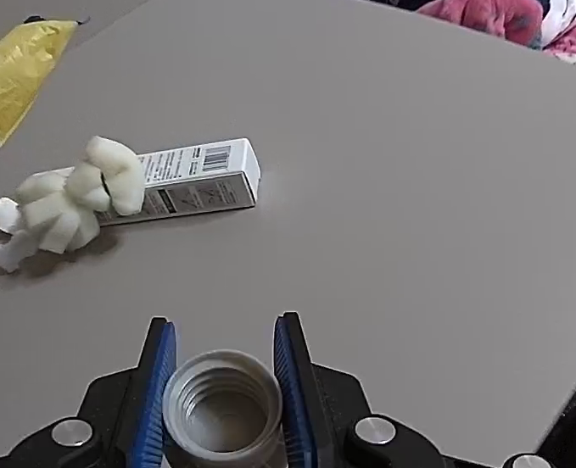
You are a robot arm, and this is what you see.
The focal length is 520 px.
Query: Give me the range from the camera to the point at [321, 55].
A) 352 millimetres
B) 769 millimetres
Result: A
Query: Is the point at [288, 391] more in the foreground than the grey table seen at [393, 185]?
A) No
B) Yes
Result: B
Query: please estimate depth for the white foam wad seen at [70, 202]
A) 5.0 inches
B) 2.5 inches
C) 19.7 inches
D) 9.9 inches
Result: D
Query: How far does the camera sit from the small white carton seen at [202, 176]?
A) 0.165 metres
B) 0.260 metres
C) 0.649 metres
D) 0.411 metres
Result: B
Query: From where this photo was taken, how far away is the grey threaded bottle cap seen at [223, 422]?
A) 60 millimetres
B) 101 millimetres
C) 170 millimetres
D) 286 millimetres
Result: B
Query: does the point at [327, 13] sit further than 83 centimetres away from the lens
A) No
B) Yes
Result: A
